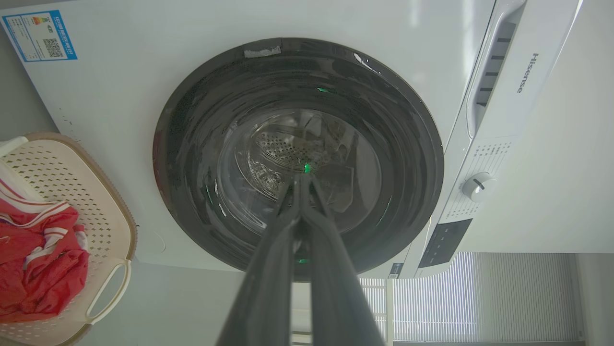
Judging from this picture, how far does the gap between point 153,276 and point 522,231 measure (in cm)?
112.5

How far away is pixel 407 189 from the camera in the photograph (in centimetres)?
40.9

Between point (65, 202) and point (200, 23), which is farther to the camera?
point (65, 202)

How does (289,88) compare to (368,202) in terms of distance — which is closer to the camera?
(289,88)

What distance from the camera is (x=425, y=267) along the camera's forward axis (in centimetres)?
64.1

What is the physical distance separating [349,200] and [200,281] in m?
0.871

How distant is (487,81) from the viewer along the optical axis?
0.341 meters

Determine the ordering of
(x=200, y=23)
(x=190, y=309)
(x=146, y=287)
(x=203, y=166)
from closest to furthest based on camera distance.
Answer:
1. (x=200, y=23)
2. (x=203, y=166)
3. (x=146, y=287)
4. (x=190, y=309)

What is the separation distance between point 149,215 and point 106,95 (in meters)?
0.278

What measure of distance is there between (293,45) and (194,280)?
1029 mm

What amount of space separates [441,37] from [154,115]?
45.3 centimetres

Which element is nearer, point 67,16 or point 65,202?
point 67,16

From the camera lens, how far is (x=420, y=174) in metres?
0.387

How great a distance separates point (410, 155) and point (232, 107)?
11.37 inches

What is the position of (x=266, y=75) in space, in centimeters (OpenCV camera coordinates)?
(-5.4, -12.4, 32.1)

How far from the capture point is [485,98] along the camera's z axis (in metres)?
0.357

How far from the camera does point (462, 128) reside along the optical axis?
38.7cm

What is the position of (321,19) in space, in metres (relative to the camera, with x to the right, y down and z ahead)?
(0.021, -0.189, 0.299)

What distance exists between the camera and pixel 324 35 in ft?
1.006

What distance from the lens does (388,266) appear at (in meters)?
0.618

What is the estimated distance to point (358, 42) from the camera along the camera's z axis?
0.310m

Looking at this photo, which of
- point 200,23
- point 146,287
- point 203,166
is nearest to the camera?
point 200,23

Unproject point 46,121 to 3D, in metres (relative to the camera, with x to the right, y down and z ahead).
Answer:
(-0.491, -0.085, 0.418)
